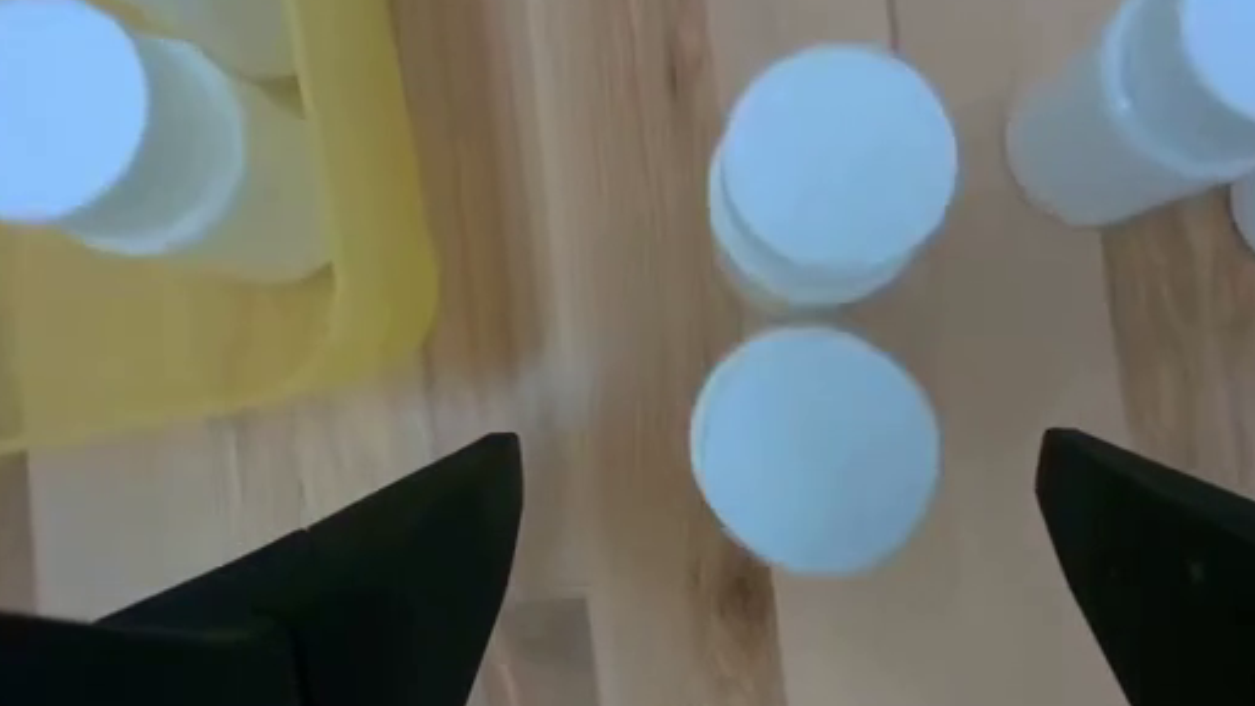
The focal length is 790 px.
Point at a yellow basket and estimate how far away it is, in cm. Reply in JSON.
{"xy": [89, 345], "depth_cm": 18.9}
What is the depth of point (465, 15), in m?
0.194
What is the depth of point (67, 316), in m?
0.189
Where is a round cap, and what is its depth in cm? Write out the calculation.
Pixel: (816, 428)
Endpoints: (692, 450), (938, 450)
Apparent span = 938 - 692 = 246 px
True span ≈ 3.7 cm
Depth = focal length · true span / apparent span = 790 · 3.7 / 246 = 11.9 cm
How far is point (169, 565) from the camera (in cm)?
18.7
